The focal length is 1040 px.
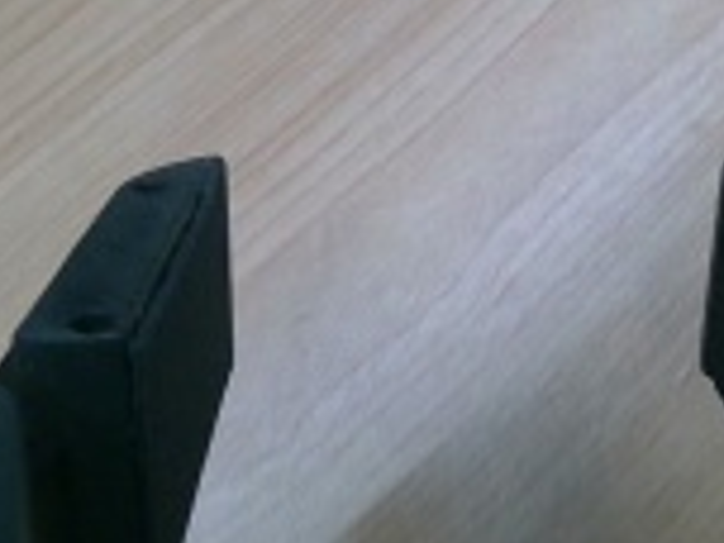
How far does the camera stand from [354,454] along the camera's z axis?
13.1cm

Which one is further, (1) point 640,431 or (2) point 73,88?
(2) point 73,88

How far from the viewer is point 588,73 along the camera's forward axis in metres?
0.151

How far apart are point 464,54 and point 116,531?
10.2 centimetres

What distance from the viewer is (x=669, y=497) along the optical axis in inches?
4.79

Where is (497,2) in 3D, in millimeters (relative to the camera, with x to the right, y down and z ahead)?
(22, -43, 161)

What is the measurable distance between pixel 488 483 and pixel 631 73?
2.52 inches

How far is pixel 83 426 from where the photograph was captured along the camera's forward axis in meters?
0.074

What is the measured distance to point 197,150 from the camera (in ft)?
0.518

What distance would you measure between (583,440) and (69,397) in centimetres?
7.2

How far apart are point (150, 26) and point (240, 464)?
7.9 cm

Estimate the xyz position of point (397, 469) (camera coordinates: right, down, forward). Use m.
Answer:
(0.004, 0.024, 0.129)

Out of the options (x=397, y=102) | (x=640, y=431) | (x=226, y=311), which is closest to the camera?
(x=226, y=311)

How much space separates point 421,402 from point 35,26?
9.8 centimetres

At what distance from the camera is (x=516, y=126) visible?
0.150 m

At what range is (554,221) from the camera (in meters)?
0.141

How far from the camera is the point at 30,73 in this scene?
6.76 inches

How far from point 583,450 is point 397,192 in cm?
4.5

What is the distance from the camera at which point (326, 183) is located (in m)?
0.151

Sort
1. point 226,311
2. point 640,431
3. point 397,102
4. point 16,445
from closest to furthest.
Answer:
point 16,445, point 226,311, point 640,431, point 397,102

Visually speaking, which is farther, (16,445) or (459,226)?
(459,226)

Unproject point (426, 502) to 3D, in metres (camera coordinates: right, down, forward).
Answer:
(0.008, 0.027, 0.127)
